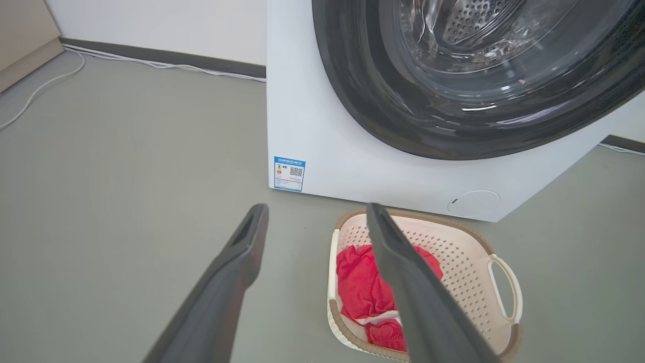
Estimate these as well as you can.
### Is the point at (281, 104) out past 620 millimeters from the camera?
No

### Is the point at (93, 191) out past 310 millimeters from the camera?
Yes

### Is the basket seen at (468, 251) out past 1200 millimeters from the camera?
No

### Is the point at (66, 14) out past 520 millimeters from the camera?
Yes

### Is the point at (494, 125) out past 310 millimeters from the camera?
Yes

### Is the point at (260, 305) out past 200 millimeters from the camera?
Yes

